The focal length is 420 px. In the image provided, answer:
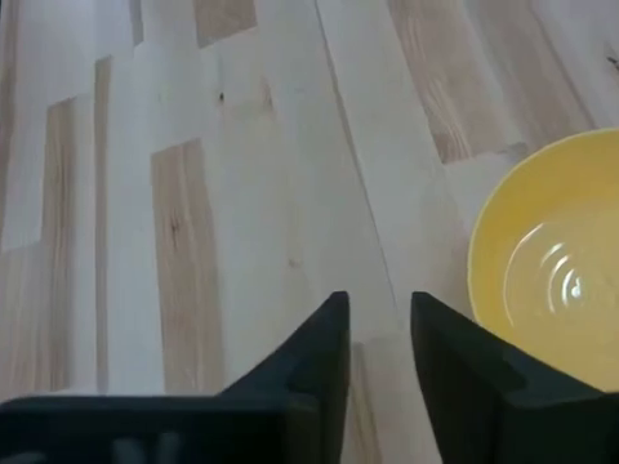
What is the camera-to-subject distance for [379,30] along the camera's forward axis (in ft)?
0.866

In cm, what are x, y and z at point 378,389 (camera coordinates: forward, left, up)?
(19.9, -3.4, -7.6)

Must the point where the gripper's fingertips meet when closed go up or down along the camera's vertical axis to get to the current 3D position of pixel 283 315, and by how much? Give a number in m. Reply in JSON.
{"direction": "down", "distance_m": 0.025}

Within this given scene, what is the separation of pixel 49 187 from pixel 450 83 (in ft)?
0.919

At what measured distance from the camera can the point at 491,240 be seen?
16.8cm

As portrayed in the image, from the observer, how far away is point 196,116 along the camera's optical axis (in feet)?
0.944

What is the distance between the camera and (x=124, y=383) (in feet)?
0.796

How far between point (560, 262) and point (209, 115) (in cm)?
22.7

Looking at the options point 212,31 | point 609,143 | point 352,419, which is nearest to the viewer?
point 609,143

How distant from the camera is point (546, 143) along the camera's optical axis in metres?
0.210

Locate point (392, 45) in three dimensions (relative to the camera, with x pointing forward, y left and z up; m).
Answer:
(0.257, -0.052, 0.116)

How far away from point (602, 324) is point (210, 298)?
19.7 centimetres

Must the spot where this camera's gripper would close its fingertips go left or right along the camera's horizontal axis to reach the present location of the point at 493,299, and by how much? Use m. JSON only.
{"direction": "right", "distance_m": 0.058}

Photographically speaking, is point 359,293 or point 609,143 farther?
point 359,293

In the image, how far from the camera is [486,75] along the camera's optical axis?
0.232 m

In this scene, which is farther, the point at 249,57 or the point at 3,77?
the point at 3,77

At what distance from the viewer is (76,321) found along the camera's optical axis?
0.873ft

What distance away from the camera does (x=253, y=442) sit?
0.122 feet

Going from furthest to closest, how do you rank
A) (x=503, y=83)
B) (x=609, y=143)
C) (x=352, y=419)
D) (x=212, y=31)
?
(x=212, y=31), (x=503, y=83), (x=352, y=419), (x=609, y=143)

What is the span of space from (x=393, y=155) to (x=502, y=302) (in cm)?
10.1

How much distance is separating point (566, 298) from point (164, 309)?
0.699 ft

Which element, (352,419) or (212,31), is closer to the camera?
(352,419)

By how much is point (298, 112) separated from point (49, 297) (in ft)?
0.648

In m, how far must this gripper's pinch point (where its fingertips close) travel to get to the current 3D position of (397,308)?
0.105

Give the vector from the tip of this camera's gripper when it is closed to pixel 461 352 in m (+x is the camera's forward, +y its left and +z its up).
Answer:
(-0.038, -0.007, -0.001)

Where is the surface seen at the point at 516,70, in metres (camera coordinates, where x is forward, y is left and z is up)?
(0.227, -0.117, 0.091)

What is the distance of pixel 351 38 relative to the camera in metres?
0.269
